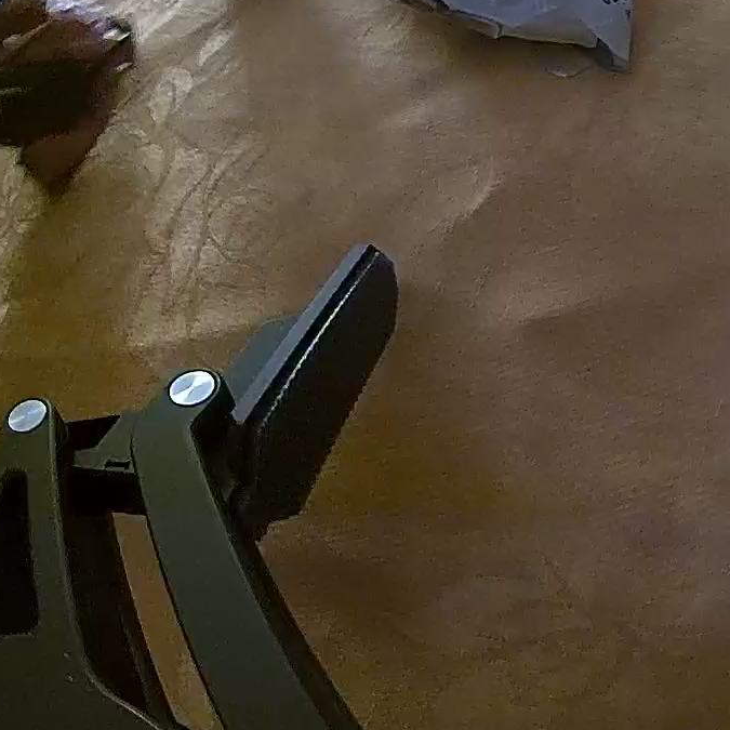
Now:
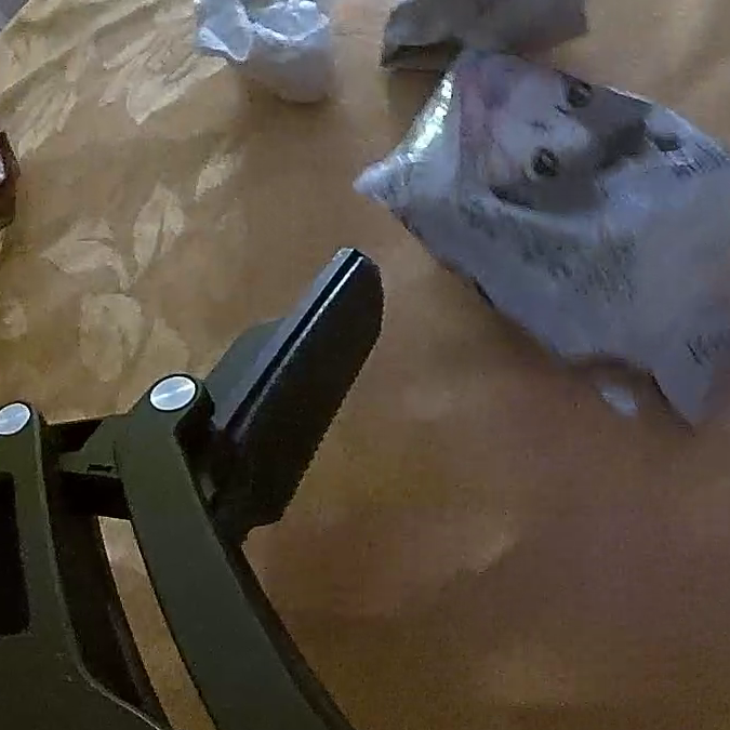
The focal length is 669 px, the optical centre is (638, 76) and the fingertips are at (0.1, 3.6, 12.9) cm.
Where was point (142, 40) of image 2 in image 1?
out of view
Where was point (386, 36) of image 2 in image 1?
out of view
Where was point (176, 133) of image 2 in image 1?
[176, 35]
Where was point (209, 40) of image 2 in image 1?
out of view
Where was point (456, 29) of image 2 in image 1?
out of view
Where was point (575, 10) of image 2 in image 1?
out of view
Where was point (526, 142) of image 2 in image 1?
out of view
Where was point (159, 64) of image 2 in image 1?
[150, 5]
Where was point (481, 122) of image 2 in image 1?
out of view
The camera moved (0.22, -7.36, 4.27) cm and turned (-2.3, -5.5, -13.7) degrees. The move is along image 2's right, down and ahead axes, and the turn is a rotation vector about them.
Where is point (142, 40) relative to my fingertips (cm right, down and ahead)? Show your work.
Same point in image 1: out of view, so can't triangulate
Depth by eye ≈ 18.7 cm
Right of the camera ≈ -17.4 cm
Down from the camera ≈ -1.2 cm
Offset = (right, down, depth) - fingertips = (-17.4, -1.2, 18.7) - (0.1, 3.6, 12.9) = (-17.5, -4.8, 5.8) cm
Between the fingers? no
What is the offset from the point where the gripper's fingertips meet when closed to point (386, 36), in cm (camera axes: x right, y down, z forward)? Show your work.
Same point in image 1: out of view, so can't triangulate
Depth by eye ≈ 17.3 cm
Right of the camera ≈ -6.9 cm
Down from the camera ≈ -1.1 cm
Offset = (right, down, depth) - fingertips = (-6.9, -1.1, 17.3) - (0.1, 3.6, 12.9) = (-7.0, -4.7, 4.4) cm
Between the fingers? no
